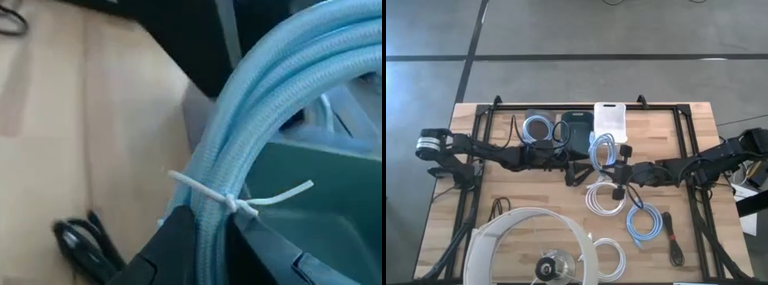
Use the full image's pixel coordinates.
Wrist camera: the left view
Operator: Could you figure out which of the point at 235,212 and the point at 10,255 is farther away?
Robot: point at 10,255
Operator: the depth at the point at 272,163 (centimetres)? Digits only.
Robot: 33.4
Operator: Compute the depth of the point at 98,137 in camera coordinates. Measure in centimetres. Digits only.
Robot: 35.8
Operator: The point at 369,22 is how far from the camera (centimetres)? Digits only.
Robot: 9.7
